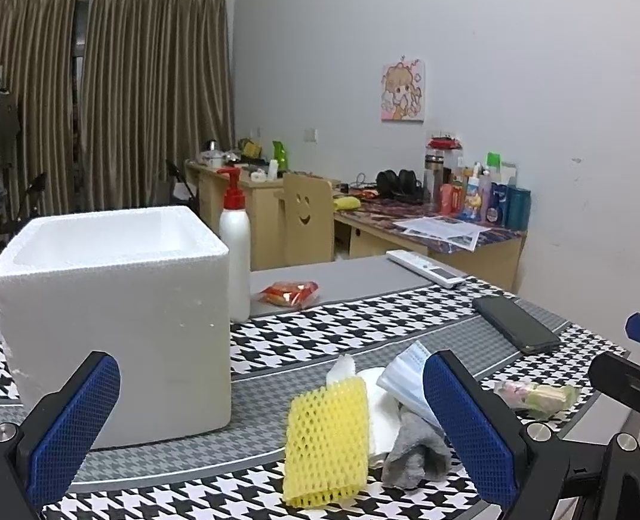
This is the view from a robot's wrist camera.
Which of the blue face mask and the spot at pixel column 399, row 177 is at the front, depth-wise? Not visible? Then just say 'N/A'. The blue face mask
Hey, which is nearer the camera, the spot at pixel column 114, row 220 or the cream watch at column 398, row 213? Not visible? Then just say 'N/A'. N/A
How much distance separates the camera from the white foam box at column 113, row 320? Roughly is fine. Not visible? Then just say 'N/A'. About 0.21 m
